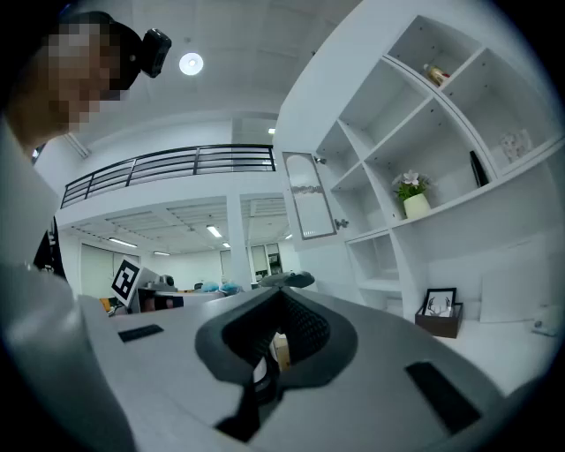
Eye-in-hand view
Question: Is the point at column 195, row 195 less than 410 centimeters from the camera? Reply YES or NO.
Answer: YES

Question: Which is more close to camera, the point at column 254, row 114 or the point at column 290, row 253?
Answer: The point at column 254, row 114

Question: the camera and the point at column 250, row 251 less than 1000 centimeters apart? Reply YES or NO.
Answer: YES

